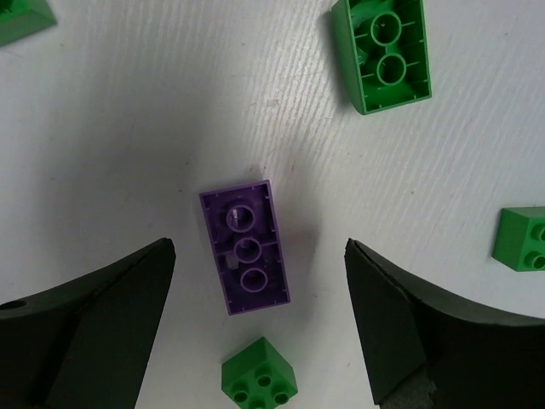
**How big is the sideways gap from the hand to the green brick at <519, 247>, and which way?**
right 142 mm

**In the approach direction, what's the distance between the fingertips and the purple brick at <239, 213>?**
about 15 mm

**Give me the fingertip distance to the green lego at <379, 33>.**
about 107 mm

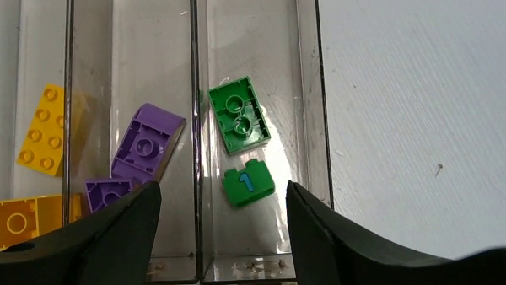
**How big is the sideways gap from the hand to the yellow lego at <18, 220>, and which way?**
left 136 mm

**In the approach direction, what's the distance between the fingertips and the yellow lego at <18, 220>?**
about 18 mm

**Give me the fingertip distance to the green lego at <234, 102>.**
about 106 mm

